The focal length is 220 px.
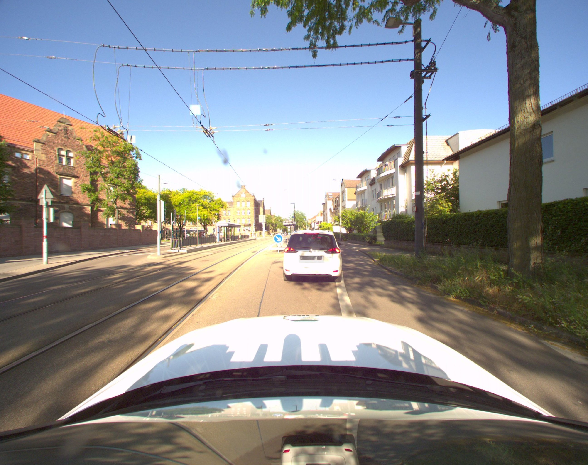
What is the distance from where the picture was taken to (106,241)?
2332 cm

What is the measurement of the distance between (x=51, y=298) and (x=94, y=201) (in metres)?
34.4

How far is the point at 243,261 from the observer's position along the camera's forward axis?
12207mm

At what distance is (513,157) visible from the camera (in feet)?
15.2

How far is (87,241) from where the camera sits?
68.1 feet

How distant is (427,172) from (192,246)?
70.8 ft

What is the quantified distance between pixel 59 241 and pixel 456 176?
1337 inches

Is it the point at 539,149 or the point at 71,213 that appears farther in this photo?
the point at 71,213

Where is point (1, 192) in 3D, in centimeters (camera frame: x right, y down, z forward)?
(-2095, -270, 1553)

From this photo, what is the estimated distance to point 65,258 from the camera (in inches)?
551

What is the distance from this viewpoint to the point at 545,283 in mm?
4261

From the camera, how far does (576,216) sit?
6.22m

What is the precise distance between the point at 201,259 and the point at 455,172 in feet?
70.4

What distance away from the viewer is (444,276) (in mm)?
5819

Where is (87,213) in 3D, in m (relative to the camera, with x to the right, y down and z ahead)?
(-31.11, -2.52, 32.57)

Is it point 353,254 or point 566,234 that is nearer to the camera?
point 566,234

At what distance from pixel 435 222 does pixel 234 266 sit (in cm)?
1096

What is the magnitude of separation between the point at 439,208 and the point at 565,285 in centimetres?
1424

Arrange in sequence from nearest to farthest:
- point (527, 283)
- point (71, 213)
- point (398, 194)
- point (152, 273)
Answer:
point (527, 283), point (152, 273), point (398, 194), point (71, 213)

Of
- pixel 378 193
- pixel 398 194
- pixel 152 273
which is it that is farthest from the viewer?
pixel 378 193

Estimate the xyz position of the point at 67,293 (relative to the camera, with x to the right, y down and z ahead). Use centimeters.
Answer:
(-636, 168, 605)

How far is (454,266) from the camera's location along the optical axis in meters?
5.72
